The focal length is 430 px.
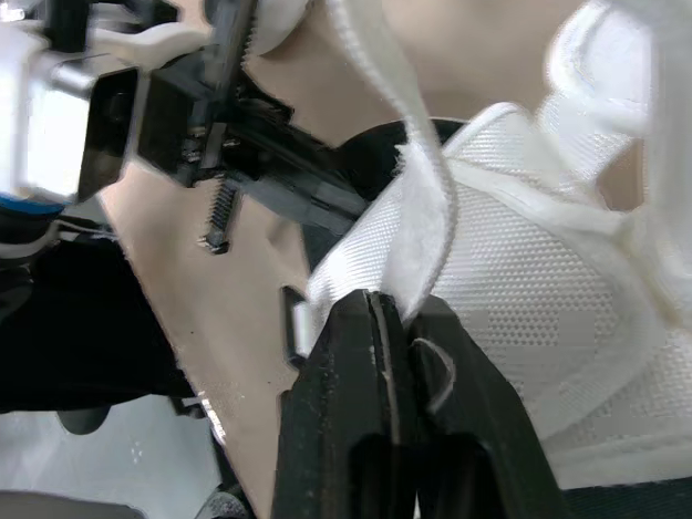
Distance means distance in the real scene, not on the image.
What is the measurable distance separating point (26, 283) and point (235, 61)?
252 mm

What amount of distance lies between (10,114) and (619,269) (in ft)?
0.55

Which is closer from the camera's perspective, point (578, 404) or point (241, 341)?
point (578, 404)

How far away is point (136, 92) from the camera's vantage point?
0.500 ft

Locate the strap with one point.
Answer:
(419, 229)

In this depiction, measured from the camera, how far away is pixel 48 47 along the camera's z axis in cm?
12.5

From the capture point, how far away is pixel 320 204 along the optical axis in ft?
0.52

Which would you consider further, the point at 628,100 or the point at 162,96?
the point at 162,96

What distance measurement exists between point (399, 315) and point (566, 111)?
0.10m

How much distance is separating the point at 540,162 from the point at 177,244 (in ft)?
0.80

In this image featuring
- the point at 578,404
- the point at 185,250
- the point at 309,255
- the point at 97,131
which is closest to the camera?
the point at 578,404

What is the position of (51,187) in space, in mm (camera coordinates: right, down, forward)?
(-90, -22, 132)

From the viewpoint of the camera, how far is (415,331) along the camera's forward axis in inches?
2.83

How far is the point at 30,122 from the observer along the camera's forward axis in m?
0.12

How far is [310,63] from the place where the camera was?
0.783 ft

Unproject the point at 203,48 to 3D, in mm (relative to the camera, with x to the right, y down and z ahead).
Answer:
(-58, -85, 175)

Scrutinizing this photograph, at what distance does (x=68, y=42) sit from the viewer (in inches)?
5.08

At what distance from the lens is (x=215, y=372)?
25.6 cm
